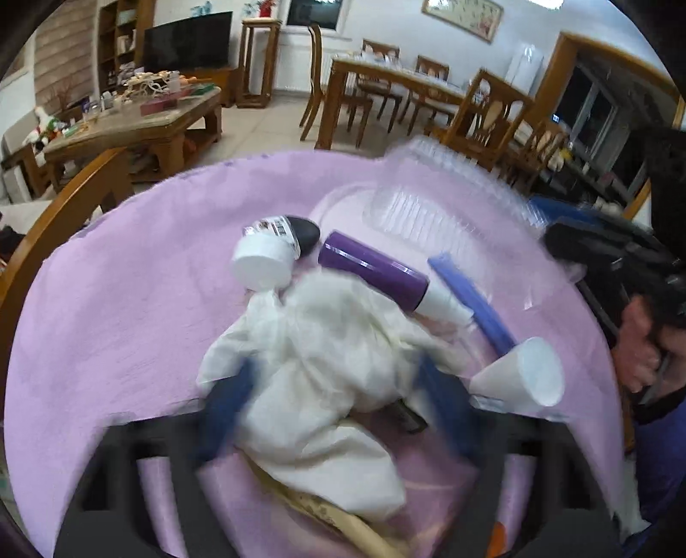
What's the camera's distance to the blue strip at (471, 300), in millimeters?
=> 176 millimeters.
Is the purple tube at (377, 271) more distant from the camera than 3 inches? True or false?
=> True.
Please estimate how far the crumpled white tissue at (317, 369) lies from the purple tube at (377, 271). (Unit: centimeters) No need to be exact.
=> 8 centimeters.
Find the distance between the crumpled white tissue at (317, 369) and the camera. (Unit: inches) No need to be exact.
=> 4 inches.
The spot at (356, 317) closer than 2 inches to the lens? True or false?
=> False.
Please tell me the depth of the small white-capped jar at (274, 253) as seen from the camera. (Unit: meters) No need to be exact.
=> 0.14 meters.
